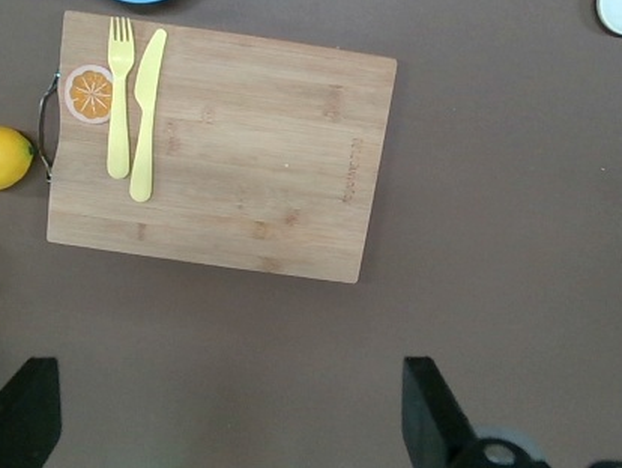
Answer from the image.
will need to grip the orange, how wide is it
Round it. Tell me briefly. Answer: The physical width of the orange comes out to 2in.
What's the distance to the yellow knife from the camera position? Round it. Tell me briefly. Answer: The camera depth at the yellow knife is 23in.
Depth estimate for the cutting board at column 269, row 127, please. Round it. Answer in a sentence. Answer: Along the camera's viewing axis, the cutting board at column 269, row 127 is 23in out.
